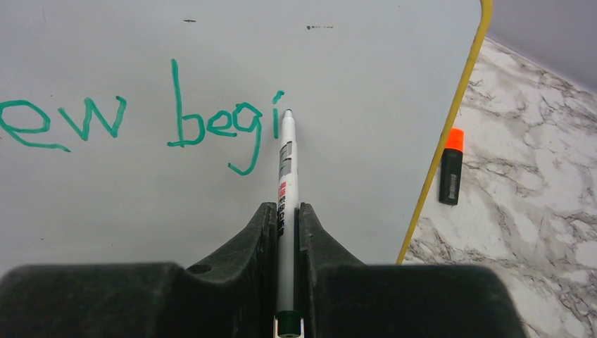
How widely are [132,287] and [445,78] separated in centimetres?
21.7

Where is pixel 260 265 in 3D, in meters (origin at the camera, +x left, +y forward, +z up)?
(0.011, 0.082, -0.025)

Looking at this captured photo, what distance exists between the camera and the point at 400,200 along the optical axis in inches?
10.28

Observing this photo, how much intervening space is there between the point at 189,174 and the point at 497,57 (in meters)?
0.521

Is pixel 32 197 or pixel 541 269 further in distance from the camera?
pixel 541 269

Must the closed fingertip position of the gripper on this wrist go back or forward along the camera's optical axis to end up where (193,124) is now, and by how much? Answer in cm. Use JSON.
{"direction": "forward", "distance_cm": 4.1}

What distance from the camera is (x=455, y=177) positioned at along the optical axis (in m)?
0.397

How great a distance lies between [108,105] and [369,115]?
16.2 cm

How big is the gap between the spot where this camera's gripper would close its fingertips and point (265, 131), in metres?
0.072

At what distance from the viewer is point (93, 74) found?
16.3cm

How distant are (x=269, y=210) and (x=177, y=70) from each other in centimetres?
10.2

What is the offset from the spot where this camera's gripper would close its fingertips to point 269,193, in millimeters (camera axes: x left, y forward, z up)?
(19, 82, 2)

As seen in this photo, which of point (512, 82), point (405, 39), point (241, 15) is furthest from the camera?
point (512, 82)

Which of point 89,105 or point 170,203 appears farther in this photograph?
point 170,203

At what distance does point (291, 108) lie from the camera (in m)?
0.197

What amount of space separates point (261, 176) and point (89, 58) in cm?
12.1

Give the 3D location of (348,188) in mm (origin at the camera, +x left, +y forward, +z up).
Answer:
(-37, 243, -14)

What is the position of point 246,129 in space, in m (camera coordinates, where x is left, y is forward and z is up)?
(0.036, 0.199, 0.027)

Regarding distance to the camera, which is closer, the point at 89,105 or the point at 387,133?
the point at 89,105

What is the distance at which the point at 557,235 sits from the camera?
41.3 centimetres

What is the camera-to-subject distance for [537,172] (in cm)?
43.8

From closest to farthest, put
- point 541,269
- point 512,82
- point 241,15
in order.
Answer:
point 241,15 < point 541,269 < point 512,82

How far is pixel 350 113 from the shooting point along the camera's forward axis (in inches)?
8.11

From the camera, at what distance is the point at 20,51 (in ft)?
0.498

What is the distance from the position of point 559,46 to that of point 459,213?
341 mm

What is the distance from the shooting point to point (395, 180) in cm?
24.7

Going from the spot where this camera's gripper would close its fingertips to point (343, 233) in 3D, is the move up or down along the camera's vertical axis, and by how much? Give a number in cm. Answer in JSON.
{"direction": "down", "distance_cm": 3.7}
